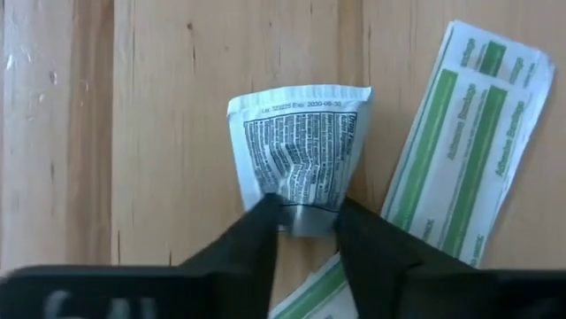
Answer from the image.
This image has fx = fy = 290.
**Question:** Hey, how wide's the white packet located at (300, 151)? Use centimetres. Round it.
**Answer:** 4 cm

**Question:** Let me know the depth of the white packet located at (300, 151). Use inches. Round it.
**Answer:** 3 in

